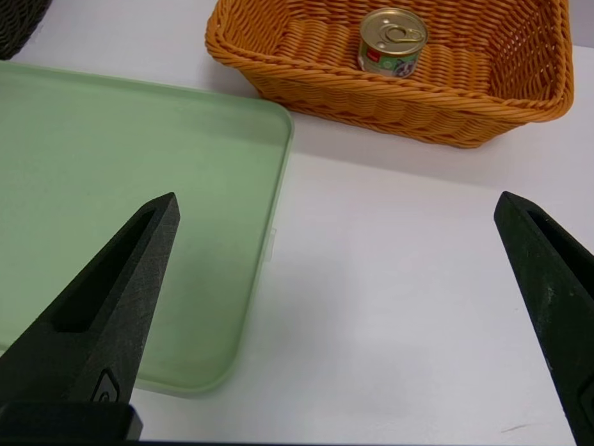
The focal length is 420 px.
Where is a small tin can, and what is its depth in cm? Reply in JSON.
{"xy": [391, 29], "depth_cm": 40.5}
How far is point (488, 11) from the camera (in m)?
0.417
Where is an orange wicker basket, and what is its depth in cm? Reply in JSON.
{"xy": [493, 61], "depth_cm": 43.0}
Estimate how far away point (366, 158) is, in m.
0.389
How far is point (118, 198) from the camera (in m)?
0.361
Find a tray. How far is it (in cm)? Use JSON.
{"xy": [32, 149], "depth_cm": 38.4}
